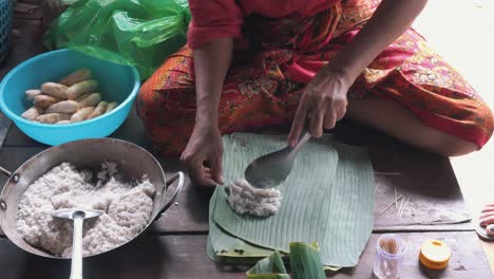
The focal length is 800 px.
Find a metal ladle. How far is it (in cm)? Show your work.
Pixel: (274, 165)
Edge pixels: (250, 184), (310, 135)
Apparent span = √((310 - 250)² + (184 - 135)²) = 77 px
Physical span ≈ 14.0 cm
Depth = focal length · physical span / apparent span = 800 · 14.0 / 77 = 145.5 cm
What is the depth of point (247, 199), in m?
1.449
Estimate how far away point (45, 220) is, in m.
1.358
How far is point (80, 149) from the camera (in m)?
1.485
